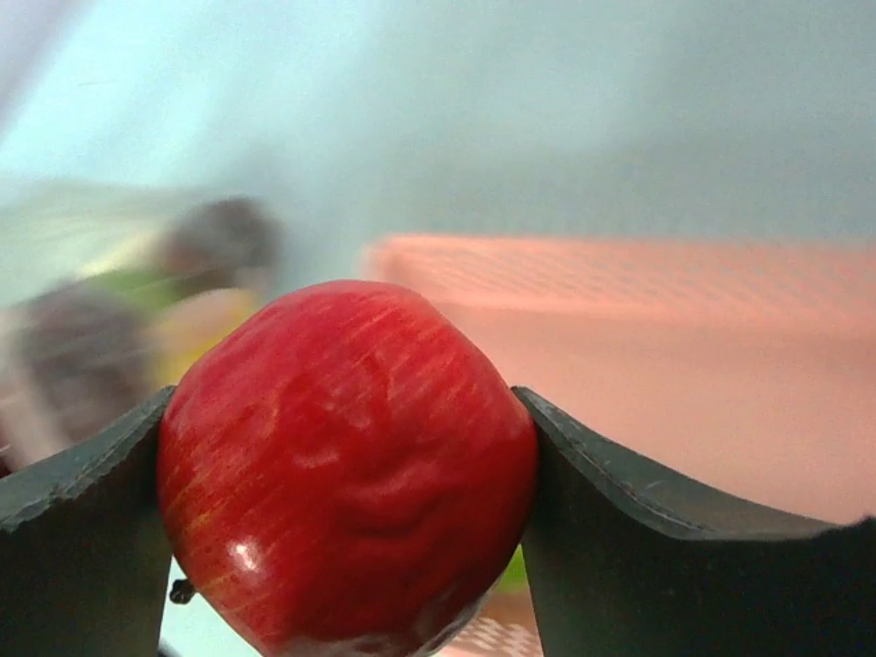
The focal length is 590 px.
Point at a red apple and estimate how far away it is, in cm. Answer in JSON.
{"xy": [349, 438], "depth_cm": 9.3}
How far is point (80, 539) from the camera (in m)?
0.080
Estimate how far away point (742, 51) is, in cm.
40.5
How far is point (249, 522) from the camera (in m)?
0.092
